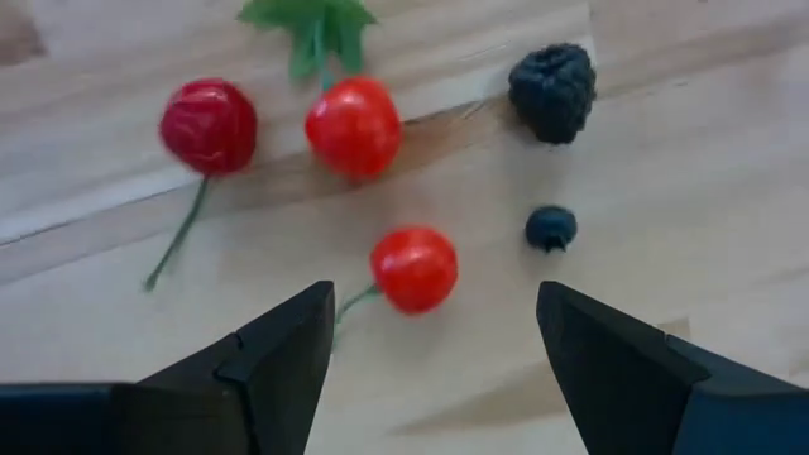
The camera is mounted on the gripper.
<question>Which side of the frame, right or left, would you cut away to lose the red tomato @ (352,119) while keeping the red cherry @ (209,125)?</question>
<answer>right</answer>
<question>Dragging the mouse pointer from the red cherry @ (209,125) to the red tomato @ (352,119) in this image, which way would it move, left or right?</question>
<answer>right</answer>
